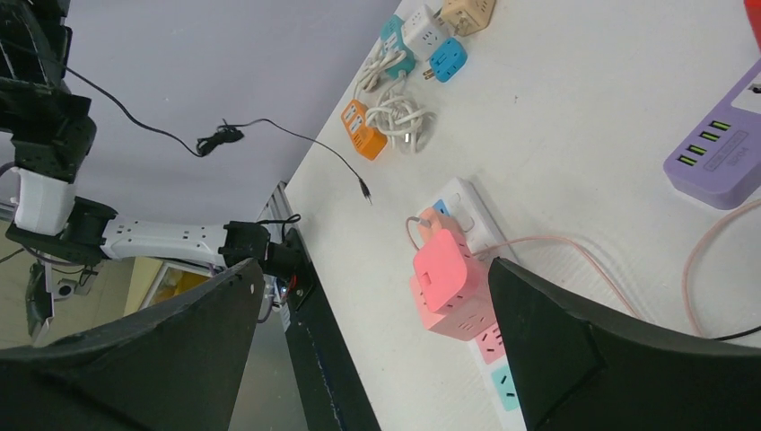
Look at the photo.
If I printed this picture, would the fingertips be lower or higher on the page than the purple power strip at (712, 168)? In the picture, the fingertips appear lower than the purple power strip at (712, 168).
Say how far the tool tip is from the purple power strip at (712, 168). Around 27.7 cm, I'd say.
